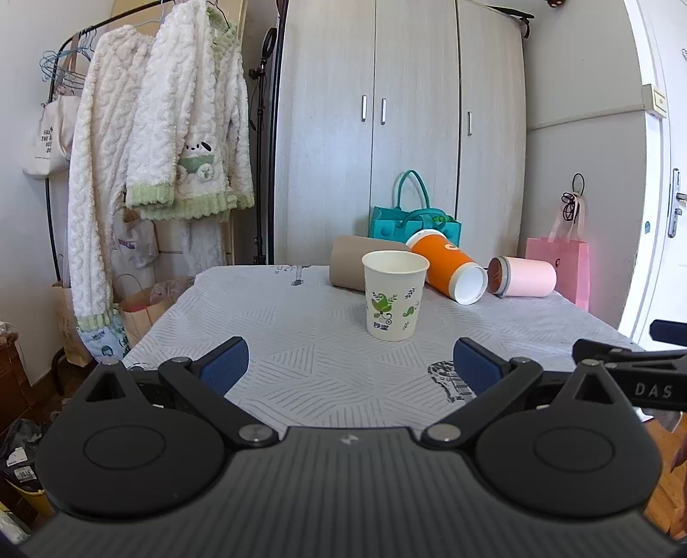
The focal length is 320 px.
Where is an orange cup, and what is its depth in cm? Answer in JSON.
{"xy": [454, 274], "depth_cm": 41.5}
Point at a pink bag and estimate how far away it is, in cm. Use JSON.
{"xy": [569, 256], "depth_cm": 88.1}
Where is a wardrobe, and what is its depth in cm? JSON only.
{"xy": [387, 88], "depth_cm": 103.6}
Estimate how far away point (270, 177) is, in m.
1.032
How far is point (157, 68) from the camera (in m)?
0.541
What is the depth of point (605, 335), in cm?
32.2
